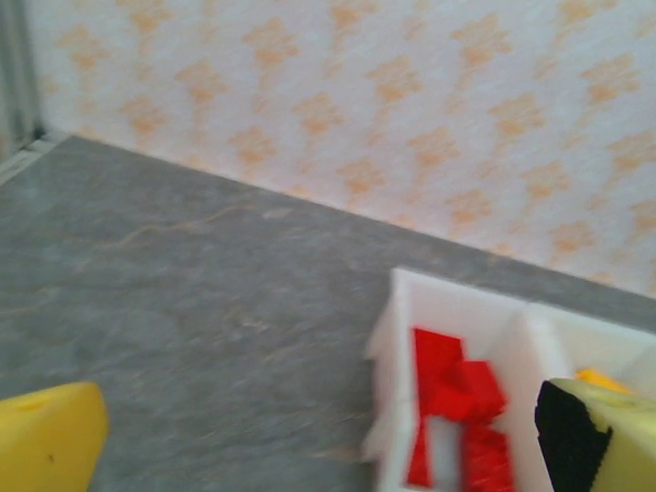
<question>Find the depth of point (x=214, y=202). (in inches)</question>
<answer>19.7</answer>
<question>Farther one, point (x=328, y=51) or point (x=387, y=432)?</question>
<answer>point (x=328, y=51)</answer>
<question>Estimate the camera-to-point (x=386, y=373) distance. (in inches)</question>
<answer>13.0</answer>
